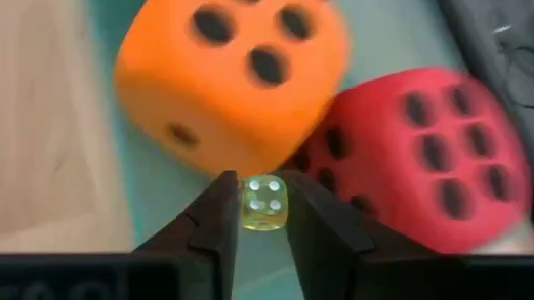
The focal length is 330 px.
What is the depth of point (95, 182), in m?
0.167
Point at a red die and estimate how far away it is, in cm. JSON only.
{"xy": [426, 158], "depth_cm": 12.9}
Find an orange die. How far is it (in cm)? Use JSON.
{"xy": [232, 53], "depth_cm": 11.8}
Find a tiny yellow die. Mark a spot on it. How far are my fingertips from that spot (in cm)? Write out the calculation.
Where the fingertips would meet: pixel (259, 184), depth: about 10.9 cm
Tiny yellow die: pixel (263, 202), depth: about 9.6 cm
Forward = object depth - fingertip depth = 9.6 - 10.9 = -1.3 cm
Right of the fingertips: about 0.0 cm
Down from the fingertips: about 0.3 cm
Distance = sqrt(forward^2 + right^2 + down^2) = sqrt((-1.3)^2 + 0.0^2 + 0.3^2) = 1.3 cm
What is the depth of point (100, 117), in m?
0.178
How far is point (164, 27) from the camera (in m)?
0.114
